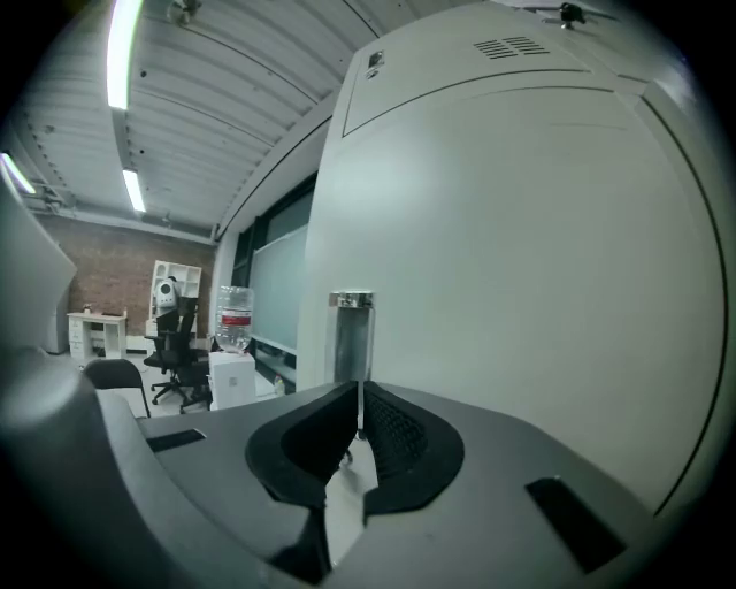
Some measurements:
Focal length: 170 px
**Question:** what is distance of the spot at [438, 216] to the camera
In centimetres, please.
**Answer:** 8.8 cm.

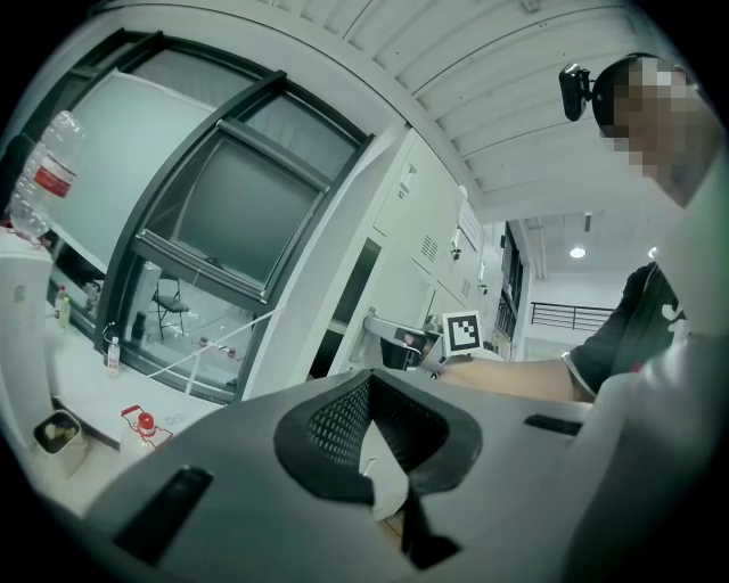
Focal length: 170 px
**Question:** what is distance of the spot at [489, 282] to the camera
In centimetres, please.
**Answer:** 83.3 cm.

